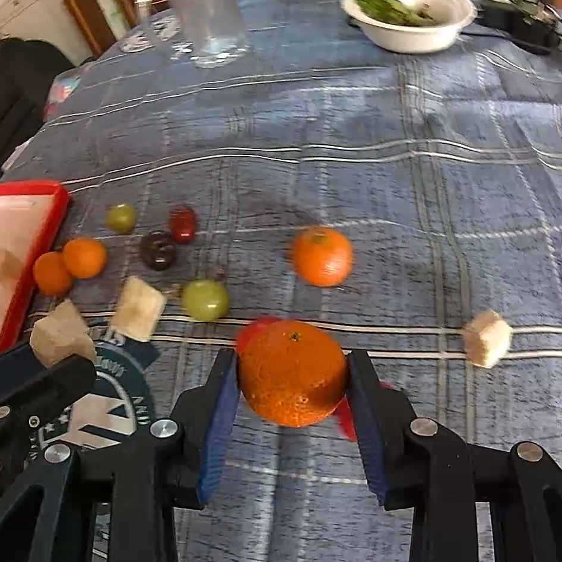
If the red tomato near [183, 222] slid steadily leftward across the picture while the tangerine near [84, 254] stayed put, would their side-to-side gap shrink at first?
Answer: yes
If the large orange near [292, 370] were nudged slightly to the right from the camera's view, would the large orange near [292, 370] and the tangerine near [84, 254] end up closer together or further apart?
Answer: further apart
To put the red tomato near [183, 222] on the opposite side of the large orange near [292, 370] in the camera's view, should it be moved left or right?
Answer: right
If the tangerine near [84, 254] and the large orange near [292, 370] swapped places, would the tangerine near [84, 254] end up farther from the camera than it is now?
Answer: no
Comparing closeness to the camera, which of these claims is accurate: the large orange near [292, 370] is nearer or the red tomato near [183, 222] is nearer?
Answer: the large orange is nearer
